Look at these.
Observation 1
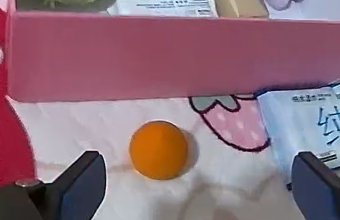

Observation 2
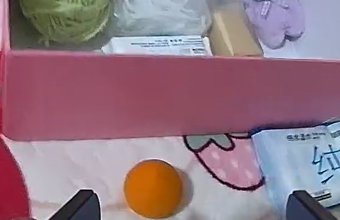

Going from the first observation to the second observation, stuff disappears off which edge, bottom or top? Bottom.
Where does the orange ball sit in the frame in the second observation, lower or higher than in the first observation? Lower.
